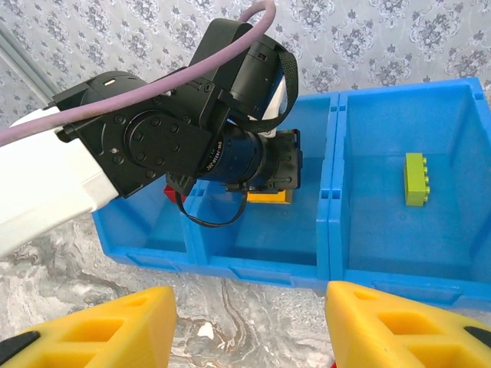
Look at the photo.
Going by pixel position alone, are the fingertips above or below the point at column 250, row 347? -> Above.
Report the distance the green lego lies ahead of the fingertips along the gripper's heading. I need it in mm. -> 264 millimeters.
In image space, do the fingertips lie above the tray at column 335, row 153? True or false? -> False.
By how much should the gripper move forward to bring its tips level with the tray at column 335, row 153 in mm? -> 240 millimeters.
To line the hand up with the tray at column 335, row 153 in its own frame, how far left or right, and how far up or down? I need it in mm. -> Right by 97 millimeters / down by 37 millimeters.
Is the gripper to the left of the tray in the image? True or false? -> True.
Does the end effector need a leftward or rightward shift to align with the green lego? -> Right.
